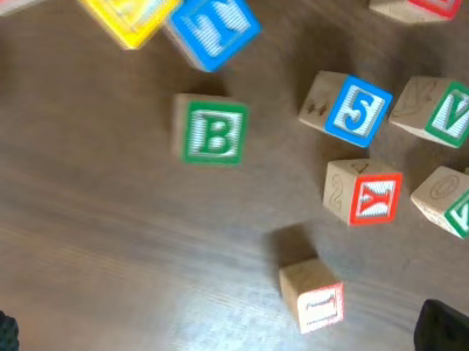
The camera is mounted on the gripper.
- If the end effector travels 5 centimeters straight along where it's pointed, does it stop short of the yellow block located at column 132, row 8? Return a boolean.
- true
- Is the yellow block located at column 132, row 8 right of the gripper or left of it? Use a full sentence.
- To reach the yellow block located at column 132, row 8, the hand has to go left.
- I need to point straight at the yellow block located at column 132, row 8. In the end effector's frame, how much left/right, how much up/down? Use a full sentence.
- In gripper coordinates, pointing the fingers straight at the yellow block located at column 132, row 8 calls for a shift of 2.9 centimeters to the left and 7.3 centimeters up.
